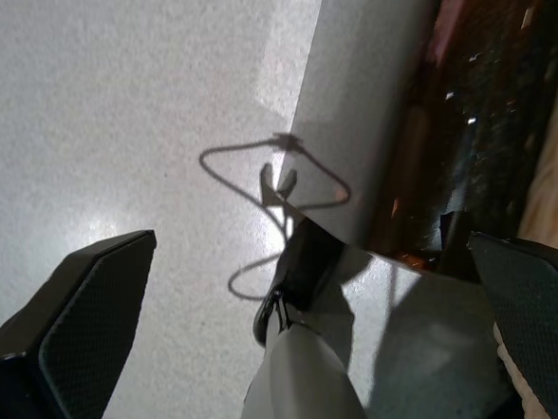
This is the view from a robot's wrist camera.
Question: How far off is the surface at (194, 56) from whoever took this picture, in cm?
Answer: 48.7 cm

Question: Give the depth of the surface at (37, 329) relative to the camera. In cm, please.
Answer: 6.2 cm

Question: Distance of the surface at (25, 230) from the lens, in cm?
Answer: 52.4 cm

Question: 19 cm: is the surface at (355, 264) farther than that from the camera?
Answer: Yes

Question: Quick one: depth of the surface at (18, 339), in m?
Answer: 0.060 m

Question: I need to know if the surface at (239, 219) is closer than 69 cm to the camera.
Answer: Yes

